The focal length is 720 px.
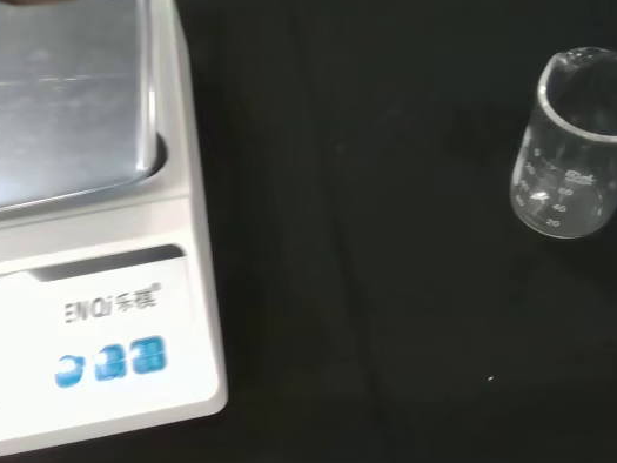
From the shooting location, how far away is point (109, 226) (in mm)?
299

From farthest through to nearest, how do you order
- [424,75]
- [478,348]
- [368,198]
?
[424,75], [368,198], [478,348]

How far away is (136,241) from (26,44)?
12.0cm

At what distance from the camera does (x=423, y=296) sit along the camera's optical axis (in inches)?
13.30

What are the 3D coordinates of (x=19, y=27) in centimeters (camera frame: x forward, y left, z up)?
(34.5, 14.0, 9.9)

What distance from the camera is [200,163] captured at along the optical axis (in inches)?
15.15

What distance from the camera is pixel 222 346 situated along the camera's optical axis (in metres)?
0.326

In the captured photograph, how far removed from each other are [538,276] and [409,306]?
0.063 m

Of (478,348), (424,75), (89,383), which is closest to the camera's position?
(89,383)

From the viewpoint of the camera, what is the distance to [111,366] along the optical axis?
0.947ft

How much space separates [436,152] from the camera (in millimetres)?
386

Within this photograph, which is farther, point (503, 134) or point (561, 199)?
point (503, 134)

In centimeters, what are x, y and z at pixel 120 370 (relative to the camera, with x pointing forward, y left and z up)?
(28.9, 7.6, -5.6)

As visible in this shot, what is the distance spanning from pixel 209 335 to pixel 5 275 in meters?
0.088

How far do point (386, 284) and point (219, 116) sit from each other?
14.0 cm

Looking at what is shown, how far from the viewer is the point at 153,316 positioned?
0.293 m

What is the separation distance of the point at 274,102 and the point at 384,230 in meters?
0.106

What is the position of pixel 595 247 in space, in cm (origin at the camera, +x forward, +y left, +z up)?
(35.1, -13.7, -0.8)

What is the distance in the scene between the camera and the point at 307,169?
1.250 feet

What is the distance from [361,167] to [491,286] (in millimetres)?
93

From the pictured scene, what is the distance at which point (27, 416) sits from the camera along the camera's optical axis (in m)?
0.284

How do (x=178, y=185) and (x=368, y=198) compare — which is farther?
(x=368, y=198)
